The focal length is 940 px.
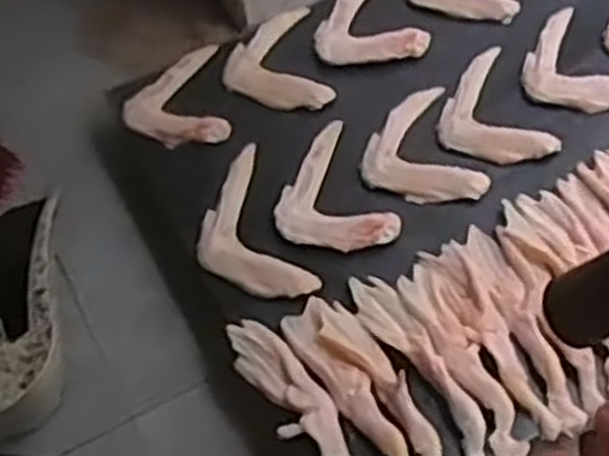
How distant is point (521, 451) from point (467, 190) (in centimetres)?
24.1

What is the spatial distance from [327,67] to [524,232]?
0.262 metres

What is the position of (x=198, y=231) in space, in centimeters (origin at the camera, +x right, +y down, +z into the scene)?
(-8.9, 0.3, 80.4)

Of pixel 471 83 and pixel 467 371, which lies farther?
pixel 471 83

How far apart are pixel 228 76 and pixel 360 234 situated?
230 millimetres

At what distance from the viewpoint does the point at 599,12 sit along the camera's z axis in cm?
92.8

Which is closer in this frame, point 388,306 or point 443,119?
point 388,306

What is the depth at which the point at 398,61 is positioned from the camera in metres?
0.903

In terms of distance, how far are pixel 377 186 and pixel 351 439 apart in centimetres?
23.8

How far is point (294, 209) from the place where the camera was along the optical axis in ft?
2.642

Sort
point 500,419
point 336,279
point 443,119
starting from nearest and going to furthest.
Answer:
point 500,419
point 336,279
point 443,119

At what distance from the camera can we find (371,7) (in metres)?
0.938

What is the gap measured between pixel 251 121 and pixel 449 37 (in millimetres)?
211

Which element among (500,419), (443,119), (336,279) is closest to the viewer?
(500,419)

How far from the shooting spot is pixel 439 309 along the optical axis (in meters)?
0.731

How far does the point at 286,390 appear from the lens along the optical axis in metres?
0.700

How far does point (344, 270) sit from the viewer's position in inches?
30.07

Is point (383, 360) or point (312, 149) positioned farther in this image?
point (312, 149)

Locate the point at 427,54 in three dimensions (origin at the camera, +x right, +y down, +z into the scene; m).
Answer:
(0.118, -0.166, 0.903)

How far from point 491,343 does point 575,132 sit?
0.745ft

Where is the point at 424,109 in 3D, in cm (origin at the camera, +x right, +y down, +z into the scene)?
(11.1, -10.9, 86.8)

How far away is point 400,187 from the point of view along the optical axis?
0.810 m

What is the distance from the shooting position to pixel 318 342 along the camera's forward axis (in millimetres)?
723
